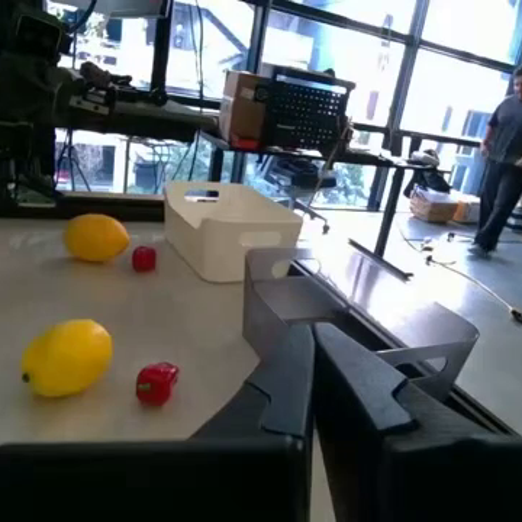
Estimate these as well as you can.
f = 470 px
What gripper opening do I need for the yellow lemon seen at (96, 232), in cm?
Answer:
I'd put it at 7.3cm.
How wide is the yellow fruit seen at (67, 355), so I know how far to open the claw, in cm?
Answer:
6.3cm, roughly.
